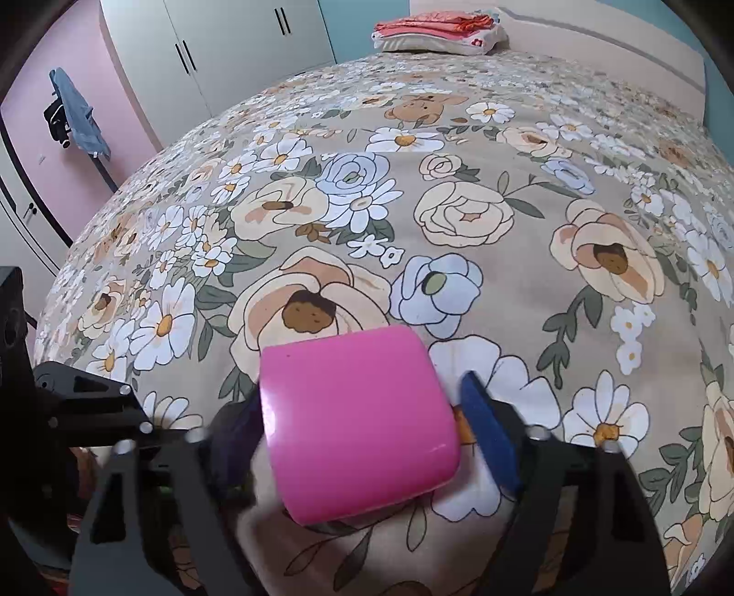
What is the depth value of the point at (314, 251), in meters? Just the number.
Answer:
0.170
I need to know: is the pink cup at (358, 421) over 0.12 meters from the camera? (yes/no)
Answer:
no
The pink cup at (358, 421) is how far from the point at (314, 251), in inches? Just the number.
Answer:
4.8
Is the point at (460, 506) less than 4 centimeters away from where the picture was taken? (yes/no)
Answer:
no
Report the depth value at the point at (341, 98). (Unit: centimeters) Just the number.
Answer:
43.7
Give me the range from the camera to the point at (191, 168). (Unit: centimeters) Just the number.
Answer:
37.9
